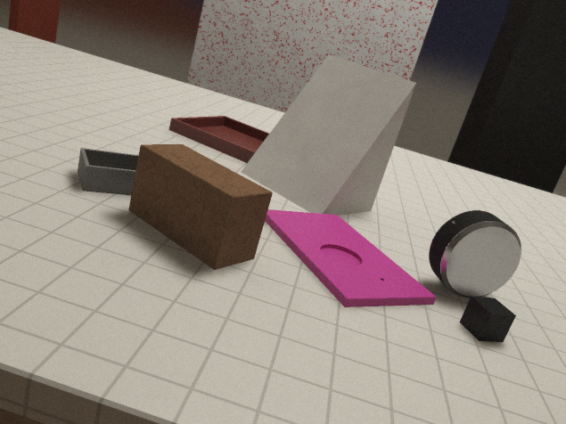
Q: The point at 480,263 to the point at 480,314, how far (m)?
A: 0.074
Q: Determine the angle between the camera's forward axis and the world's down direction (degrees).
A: 70
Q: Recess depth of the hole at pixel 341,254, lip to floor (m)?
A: 0.004
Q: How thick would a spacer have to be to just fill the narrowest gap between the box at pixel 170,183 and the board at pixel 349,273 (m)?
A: 0.052
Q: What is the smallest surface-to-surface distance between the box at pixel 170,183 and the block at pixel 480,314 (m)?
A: 0.194
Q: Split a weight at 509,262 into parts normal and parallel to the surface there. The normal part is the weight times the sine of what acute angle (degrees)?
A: 0
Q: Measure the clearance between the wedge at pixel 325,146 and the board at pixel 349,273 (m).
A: 0.005
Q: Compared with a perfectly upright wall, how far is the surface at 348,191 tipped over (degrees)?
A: 0
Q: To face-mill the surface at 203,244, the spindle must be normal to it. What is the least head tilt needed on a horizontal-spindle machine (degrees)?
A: 0
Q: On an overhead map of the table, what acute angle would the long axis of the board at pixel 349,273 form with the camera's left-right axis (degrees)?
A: 64
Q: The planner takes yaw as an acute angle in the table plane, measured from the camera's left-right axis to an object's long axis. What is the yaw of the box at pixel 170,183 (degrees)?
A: 39
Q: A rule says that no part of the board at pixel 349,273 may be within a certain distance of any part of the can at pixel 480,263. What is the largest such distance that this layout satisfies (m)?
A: 0.023
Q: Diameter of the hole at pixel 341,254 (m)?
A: 0.044
